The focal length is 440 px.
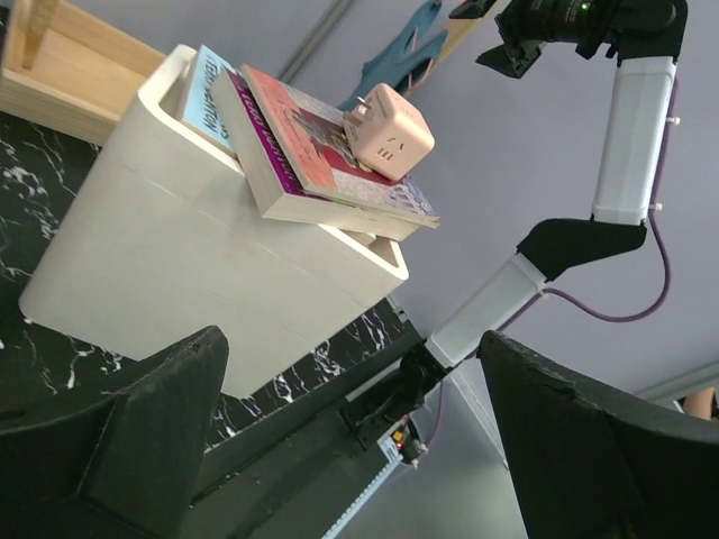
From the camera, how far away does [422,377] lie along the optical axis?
2.085ft

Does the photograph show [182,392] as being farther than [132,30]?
No

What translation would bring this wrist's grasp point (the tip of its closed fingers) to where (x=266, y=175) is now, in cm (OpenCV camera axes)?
(-6.5, -8.9, 16.0)

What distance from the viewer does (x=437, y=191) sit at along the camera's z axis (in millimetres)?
958

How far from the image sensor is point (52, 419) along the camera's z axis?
2.52 inches

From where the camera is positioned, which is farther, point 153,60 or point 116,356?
point 153,60

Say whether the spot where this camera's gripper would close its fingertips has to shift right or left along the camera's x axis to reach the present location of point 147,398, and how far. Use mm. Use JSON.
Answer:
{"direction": "left", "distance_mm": 42}

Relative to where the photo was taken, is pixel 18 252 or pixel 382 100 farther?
pixel 18 252

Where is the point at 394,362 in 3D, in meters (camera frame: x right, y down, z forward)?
(0.064, 0.169, 0.836)

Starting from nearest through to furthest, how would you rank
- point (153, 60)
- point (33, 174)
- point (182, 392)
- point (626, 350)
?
1. point (182, 392)
2. point (33, 174)
3. point (153, 60)
4. point (626, 350)

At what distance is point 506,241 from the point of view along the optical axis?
35.42 inches

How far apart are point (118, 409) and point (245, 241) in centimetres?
29.7

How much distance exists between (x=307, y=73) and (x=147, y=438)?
112.6cm

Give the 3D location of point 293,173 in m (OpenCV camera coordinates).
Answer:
(-0.049, -0.073, 0.320)

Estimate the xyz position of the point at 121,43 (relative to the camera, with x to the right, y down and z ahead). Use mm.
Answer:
(-399, -385, 722)

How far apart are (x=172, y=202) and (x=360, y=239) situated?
6.57 inches

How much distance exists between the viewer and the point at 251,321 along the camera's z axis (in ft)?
1.447

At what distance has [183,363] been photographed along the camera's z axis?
0.354 feet

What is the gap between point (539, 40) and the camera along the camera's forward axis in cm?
56.4

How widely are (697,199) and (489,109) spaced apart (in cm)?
39.8

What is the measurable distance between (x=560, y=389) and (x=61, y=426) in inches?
3.57

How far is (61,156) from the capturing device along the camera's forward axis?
0.560 meters

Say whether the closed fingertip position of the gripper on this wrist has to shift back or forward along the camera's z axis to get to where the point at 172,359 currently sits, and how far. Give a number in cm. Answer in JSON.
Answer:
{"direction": "back", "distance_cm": 4.6}

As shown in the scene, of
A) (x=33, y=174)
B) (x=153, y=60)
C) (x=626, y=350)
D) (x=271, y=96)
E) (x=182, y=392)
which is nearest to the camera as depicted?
(x=182, y=392)

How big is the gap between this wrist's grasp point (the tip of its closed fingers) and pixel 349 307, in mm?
283

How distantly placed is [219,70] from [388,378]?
49.9 centimetres

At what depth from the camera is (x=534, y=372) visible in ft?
0.345
